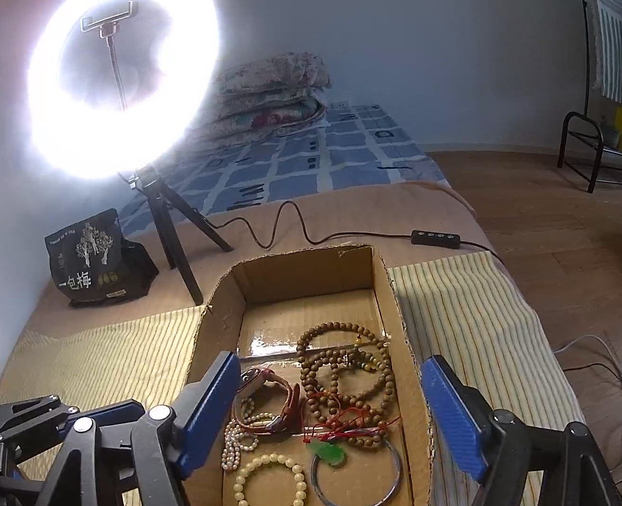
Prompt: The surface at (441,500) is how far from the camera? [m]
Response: Maybe 0.142 meters.

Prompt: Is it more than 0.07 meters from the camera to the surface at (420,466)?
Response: Yep

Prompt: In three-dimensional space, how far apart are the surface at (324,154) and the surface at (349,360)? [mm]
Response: The distance is about 658 millimeters.

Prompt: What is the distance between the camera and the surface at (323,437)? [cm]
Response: Close to 19.4 centimeters.

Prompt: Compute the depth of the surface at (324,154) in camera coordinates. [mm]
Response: Somewhere near 789 millimeters.

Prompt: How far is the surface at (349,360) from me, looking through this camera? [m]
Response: It's roughly 0.248 meters from the lens.

